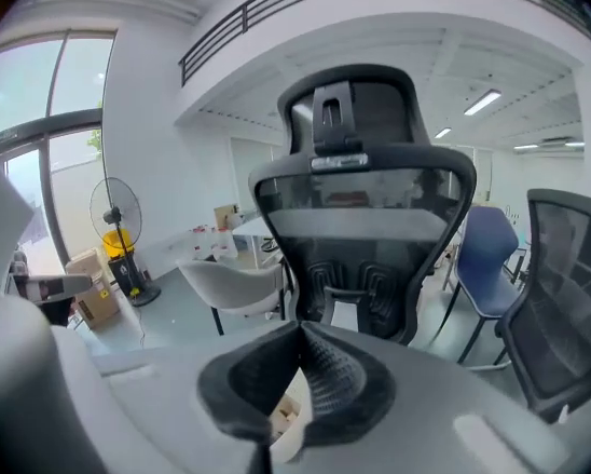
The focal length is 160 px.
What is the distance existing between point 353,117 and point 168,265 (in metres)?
3.005

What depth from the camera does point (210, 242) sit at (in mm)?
2387

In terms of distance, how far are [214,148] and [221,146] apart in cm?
21.7

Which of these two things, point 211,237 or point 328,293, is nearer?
point 328,293

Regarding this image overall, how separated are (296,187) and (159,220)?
9.176 ft

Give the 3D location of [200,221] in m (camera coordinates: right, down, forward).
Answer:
(-1.792, -0.290, 2.822)

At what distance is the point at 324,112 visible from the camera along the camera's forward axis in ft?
0.705

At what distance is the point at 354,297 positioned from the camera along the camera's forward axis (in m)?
0.389

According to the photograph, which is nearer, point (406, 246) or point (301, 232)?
point (406, 246)

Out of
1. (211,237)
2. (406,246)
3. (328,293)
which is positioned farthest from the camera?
(211,237)

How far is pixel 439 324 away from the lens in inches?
32.95

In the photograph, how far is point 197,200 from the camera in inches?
108.39

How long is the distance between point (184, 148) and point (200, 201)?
100.4 centimetres

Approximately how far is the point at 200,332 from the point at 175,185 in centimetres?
240.7

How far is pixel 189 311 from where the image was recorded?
1.345m

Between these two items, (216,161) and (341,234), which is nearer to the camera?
(341,234)

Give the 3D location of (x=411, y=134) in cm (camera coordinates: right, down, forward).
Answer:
(22.0, -19.9, 24.1)

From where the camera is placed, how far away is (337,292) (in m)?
0.397

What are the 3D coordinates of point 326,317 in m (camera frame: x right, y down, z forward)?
(0.097, 0.258, 0.480)

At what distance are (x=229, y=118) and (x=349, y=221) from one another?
4103 mm

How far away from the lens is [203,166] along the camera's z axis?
278.0cm

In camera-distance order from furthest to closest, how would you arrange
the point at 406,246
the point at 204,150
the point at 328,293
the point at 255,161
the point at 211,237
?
1. the point at 255,161
2. the point at 204,150
3. the point at 211,237
4. the point at 328,293
5. the point at 406,246

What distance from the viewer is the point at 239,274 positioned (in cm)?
56.7
